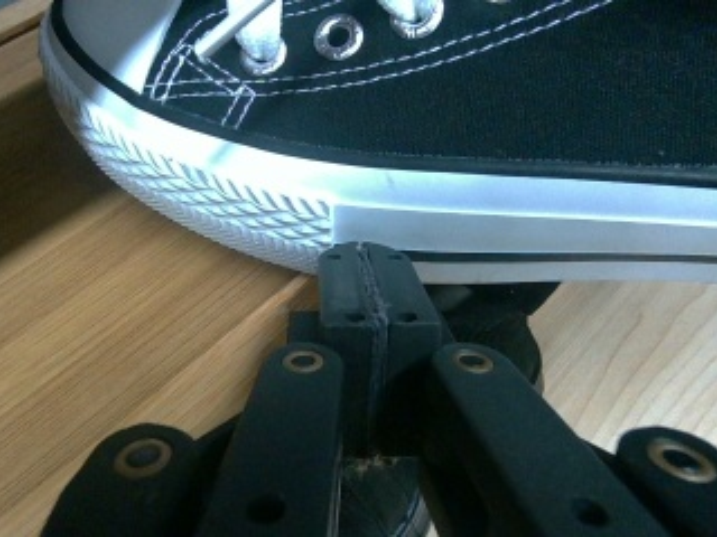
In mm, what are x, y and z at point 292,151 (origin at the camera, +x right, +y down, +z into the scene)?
(-15, -26, 106)

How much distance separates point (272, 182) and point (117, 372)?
0.059 meters

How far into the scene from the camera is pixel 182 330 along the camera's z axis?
0.387 feet

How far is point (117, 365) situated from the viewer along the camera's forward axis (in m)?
0.113

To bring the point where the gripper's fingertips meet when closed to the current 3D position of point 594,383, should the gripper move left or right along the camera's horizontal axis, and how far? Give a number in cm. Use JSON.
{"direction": "right", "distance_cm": 13.8}

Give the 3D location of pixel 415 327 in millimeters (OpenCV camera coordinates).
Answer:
(9, 9, 77)

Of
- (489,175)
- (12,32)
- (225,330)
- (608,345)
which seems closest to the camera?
(489,175)

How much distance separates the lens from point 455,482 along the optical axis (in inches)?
2.71

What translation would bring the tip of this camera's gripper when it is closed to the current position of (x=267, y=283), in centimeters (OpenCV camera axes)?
(-2.3, -0.4, 1.1)

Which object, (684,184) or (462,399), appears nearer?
(462,399)

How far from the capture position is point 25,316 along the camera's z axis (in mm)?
123

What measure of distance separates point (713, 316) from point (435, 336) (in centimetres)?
31.3

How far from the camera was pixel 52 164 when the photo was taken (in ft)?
0.509

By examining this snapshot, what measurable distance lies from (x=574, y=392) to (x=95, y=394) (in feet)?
0.869

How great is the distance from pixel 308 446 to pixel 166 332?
7.5 centimetres

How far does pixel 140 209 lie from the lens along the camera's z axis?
0.465ft

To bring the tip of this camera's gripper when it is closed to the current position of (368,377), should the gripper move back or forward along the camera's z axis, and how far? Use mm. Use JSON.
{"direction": "back", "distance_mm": 35}

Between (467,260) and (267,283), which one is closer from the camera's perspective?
(467,260)

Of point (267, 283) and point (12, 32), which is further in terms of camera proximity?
point (12, 32)

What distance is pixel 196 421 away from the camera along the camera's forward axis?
0.340 feet

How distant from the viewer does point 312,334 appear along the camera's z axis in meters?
0.086

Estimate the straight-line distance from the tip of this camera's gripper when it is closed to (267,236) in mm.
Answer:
27

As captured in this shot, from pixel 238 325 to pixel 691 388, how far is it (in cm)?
28.3

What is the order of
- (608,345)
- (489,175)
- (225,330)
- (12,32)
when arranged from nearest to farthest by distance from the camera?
(489,175) < (225,330) < (12,32) < (608,345)

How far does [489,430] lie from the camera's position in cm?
6.0

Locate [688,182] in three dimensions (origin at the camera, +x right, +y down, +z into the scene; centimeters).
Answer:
(6.7, -1.8, 10.6)

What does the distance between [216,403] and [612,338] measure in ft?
0.906
